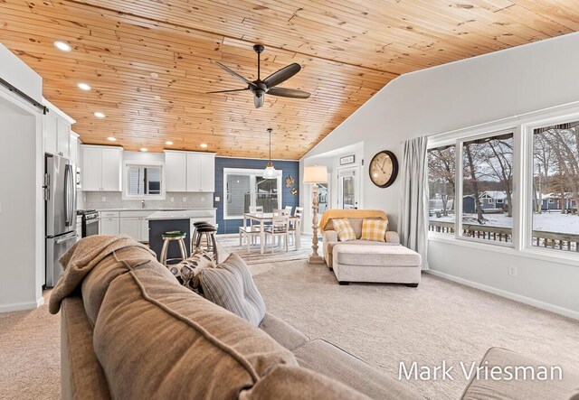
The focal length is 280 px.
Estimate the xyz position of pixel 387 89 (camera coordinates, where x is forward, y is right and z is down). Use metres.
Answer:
(4.96, 1.71, -1.93)

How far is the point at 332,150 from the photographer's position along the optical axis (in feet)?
22.3

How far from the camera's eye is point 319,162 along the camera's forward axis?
8.17 m

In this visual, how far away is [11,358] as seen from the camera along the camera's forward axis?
2045 mm

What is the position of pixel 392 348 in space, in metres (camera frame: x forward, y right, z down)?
(2.18, 0.79, 1.14)

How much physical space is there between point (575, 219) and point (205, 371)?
12.6 feet

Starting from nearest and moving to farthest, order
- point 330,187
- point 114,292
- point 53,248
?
point 114,292
point 53,248
point 330,187

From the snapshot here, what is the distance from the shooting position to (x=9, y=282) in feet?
9.48

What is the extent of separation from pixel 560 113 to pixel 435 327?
8.06 feet

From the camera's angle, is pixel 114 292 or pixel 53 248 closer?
pixel 114 292

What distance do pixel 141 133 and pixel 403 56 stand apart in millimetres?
5219

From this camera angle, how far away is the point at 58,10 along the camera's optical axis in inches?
111

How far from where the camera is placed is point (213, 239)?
4453 mm

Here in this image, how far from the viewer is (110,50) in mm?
3488

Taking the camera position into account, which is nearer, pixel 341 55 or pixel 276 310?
pixel 276 310

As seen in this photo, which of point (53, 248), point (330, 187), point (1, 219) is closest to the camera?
point (1, 219)

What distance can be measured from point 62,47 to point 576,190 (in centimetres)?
586

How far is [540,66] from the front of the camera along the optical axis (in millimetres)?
2986

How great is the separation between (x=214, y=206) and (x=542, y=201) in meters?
6.88

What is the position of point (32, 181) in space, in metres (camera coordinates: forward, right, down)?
(2.96, -2.69, -0.19)

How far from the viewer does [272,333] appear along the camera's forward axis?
1.45m

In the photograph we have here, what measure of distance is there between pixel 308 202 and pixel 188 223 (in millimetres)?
4372
